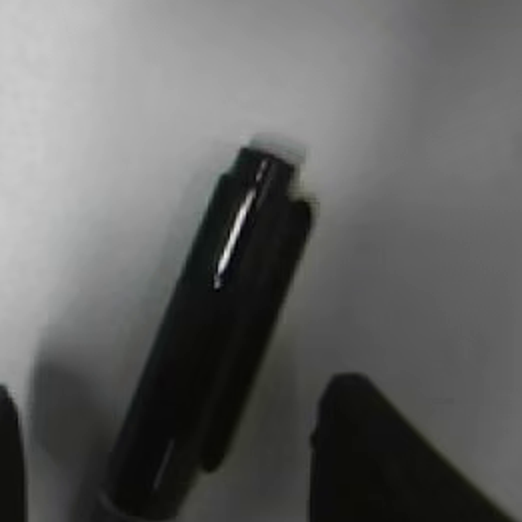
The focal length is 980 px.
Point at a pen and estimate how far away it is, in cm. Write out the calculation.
Pixel: (173, 413)
Edges: (110, 450), (192, 482)
Size in pixels = sqrt((192 - 110)^2 + (482 - 450)^2) = 88 px
Actual size ≈ 1.2 cm
Distance from the camera = focal length * actual size / size in pixels = 980 * 1.2 / 88 = 13.4 cm
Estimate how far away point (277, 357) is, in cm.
13.1
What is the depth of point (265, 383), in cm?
13.2
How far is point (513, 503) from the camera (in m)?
0.135
